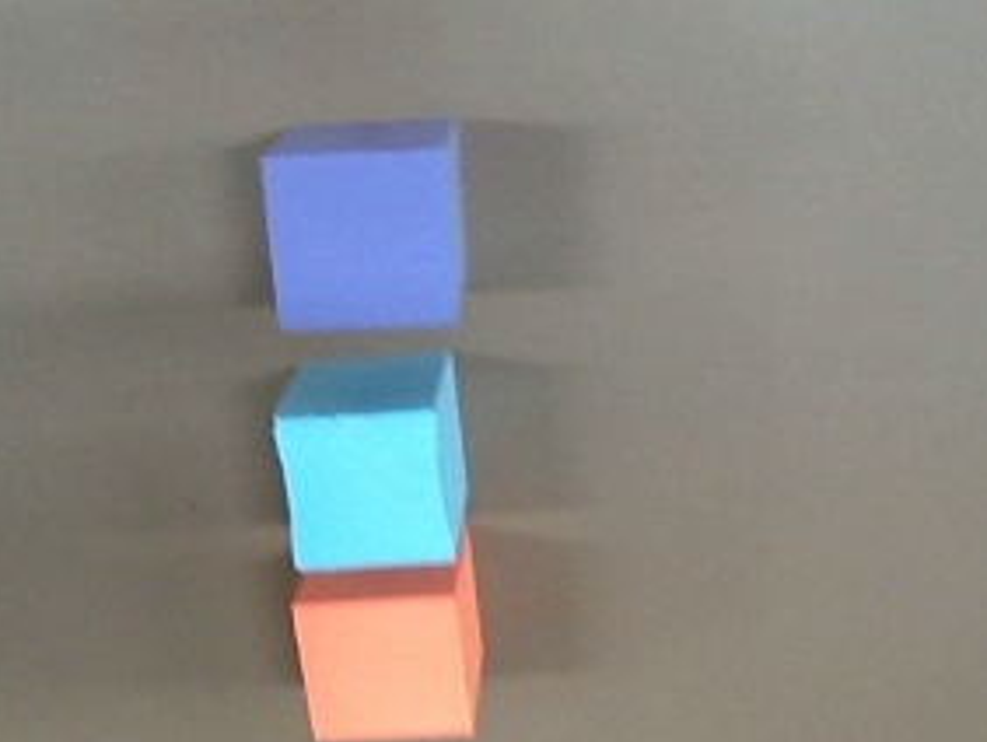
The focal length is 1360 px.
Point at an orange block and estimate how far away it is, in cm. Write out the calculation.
Position in the image: (386, 638)
Endpoints: (381, 570), (400, 741)
Size in the image = sqrt((400 - 381)^2 + (741 - 570)^2) = 172 px
Physical size ≈ 6.6 cm
Depth = focal length * physical size / size in the image = 1360 * 6.6 / 172 = 52.2 cm
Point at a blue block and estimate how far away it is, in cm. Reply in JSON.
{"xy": [372, 453], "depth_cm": 47.4}
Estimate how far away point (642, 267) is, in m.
0.503
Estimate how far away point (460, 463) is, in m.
0.519
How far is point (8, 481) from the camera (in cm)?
55.5
